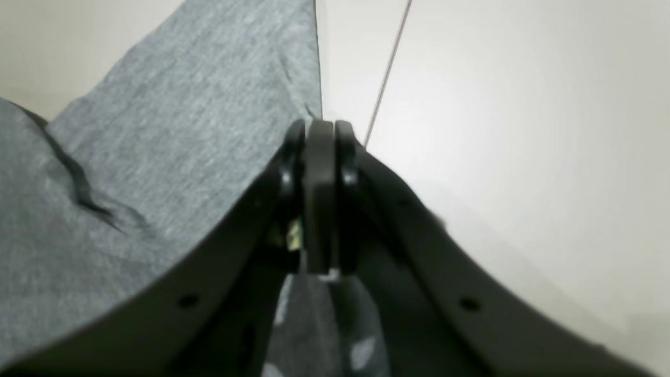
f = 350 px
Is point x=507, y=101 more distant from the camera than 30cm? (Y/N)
N
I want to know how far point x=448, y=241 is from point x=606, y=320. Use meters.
0.111m
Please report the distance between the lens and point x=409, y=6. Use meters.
0.148m
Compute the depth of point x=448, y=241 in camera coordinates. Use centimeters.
7.3cm
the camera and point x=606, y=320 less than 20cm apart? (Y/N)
Y
